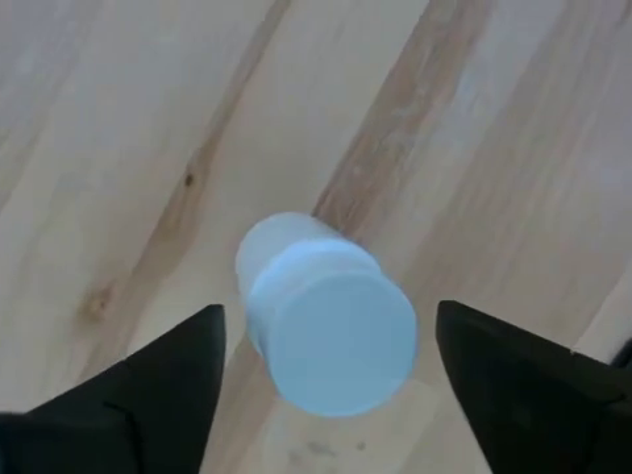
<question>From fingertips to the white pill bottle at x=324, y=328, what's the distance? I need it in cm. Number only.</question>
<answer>2.2</answer>
